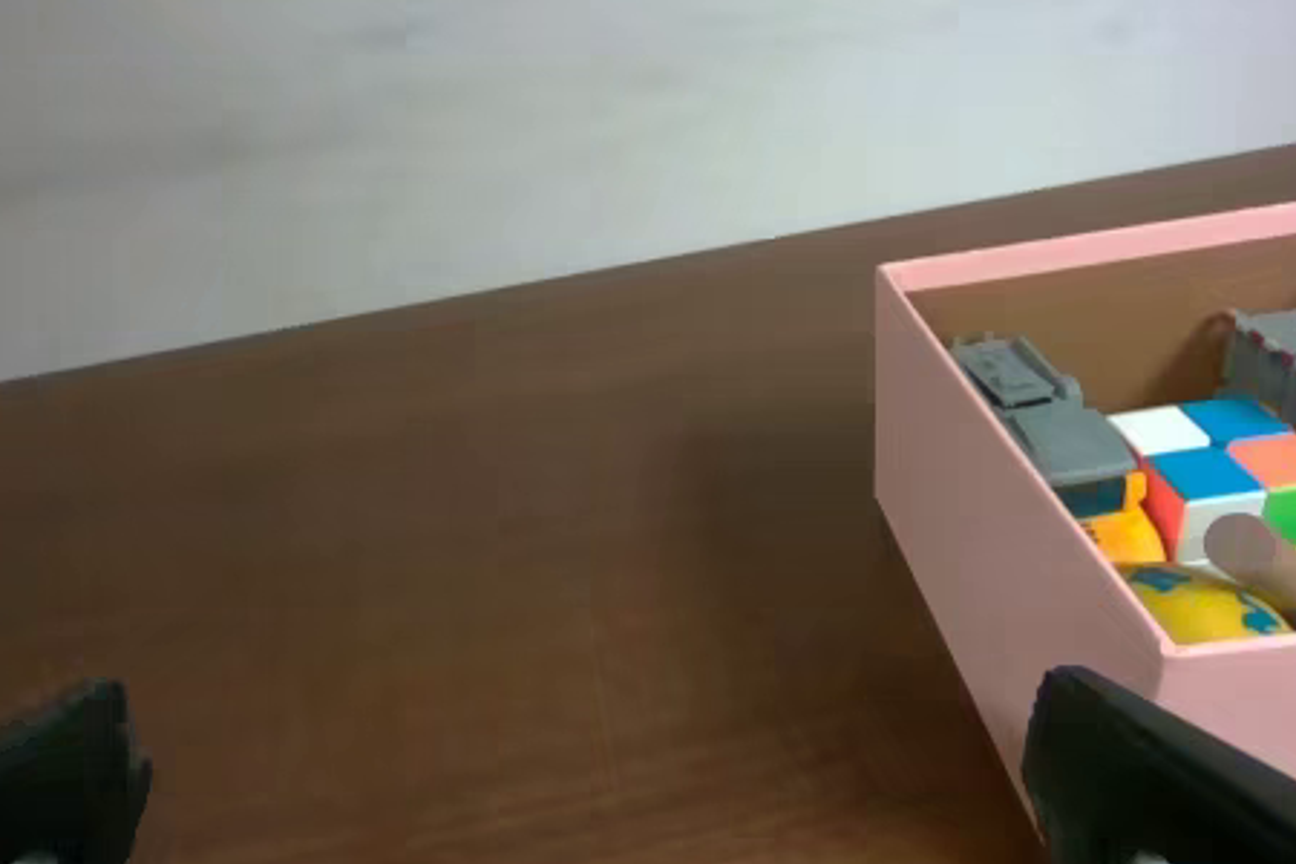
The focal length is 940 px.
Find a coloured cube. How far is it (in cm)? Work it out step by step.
Location: (1202, 488)
Endpoints: (1152, 520), (1247, 472)
Span in pixels = √((1247 − 1152)² + (520 − 472)²) = 106 px
True span ≈ 3.2 cm
Depth = focal length × true span ÷ span in pixels = 940 × 3.2 ÷ 106 = 28.4 cm
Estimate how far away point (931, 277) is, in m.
0.334
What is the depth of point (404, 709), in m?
0.327
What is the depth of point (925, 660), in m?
0.310
